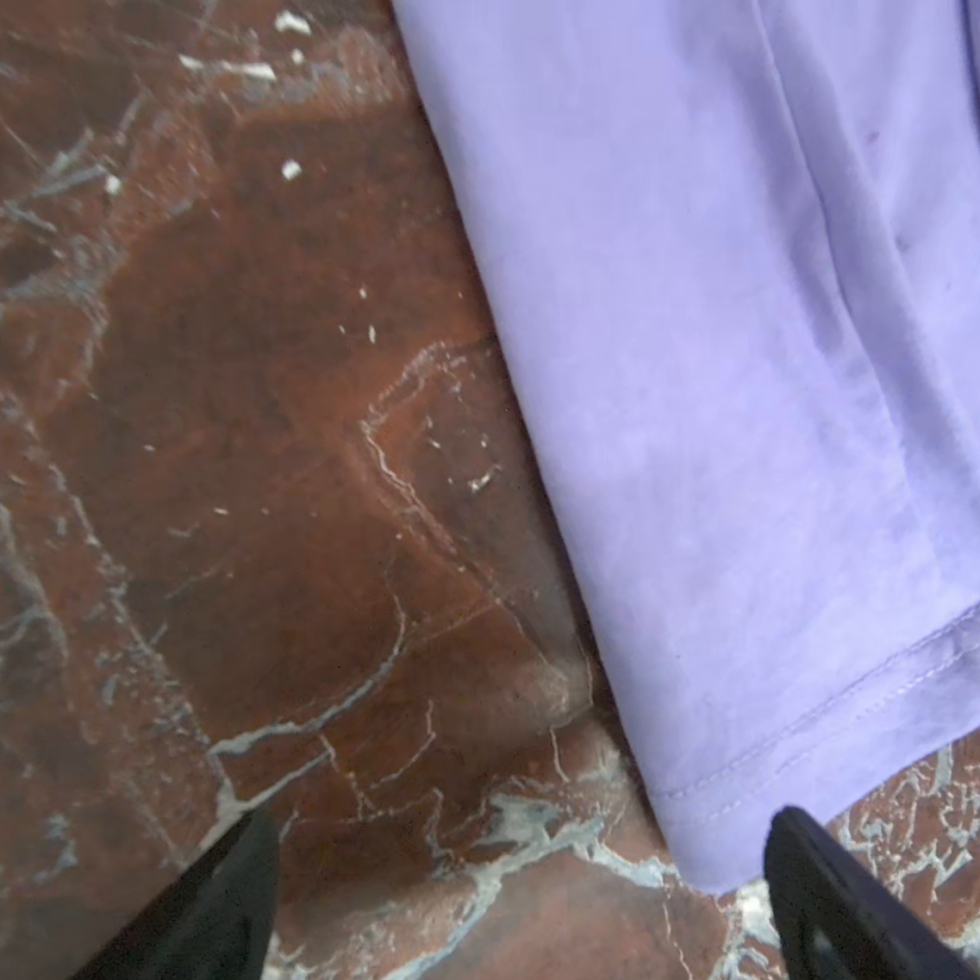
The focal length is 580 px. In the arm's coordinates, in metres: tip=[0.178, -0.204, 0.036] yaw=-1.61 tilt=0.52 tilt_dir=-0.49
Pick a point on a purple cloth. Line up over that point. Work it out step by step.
Purple cloth: at (908, 450)
Spot straight below the gripper: (484, 771)
Gap right in the picture ~ 0.096 m
Gap up in the picture ~ 0.064 m
Picture right, in the arm's axes = (cos(yaw), sin(yaw)) = (cos(-1.61), sin(-1.61)) = (-0.039, -0.999)
Picture up, in the arm's axes = (-sin(yaw), cos(yaw)) = (0.999, -0.039)
Move = gap right * picture right + gap up * picture up = 0.096 * (-0.039, -0.999) + 0.064 * (0.999, -0.039) = (0.060, -0.098) m
Target = tip + move = (0.178, -0.204) + (0.060, -0.098) = (0.238, -0.302) m
Length of the move = sqrt(0.060**2 + (-0.098)**2) = 0.115 m
Lined up to begin with (within 0.02 m)? 0.115 >= 0.02, so no
